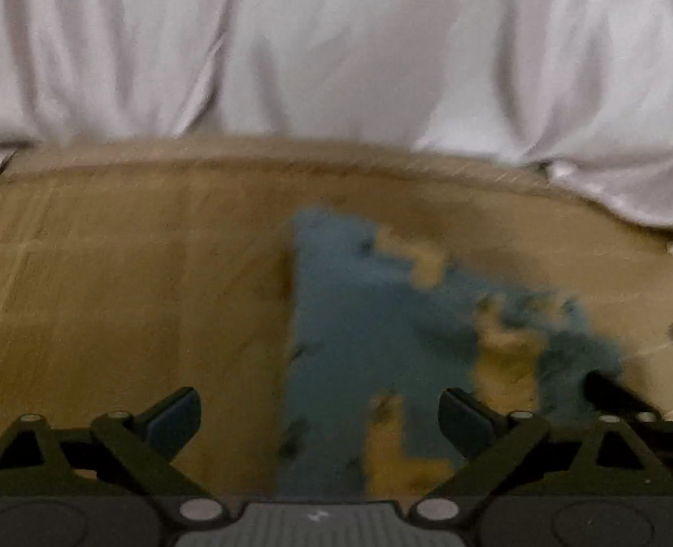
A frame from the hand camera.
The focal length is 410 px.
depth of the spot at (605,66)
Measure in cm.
33.0 cm.
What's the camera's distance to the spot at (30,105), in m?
0.266 m.
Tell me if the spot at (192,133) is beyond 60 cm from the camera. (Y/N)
N.
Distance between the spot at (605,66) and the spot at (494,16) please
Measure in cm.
15.0 cm.
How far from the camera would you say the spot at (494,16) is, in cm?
31.1 cm.
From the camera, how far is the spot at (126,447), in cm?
7.3 cm.
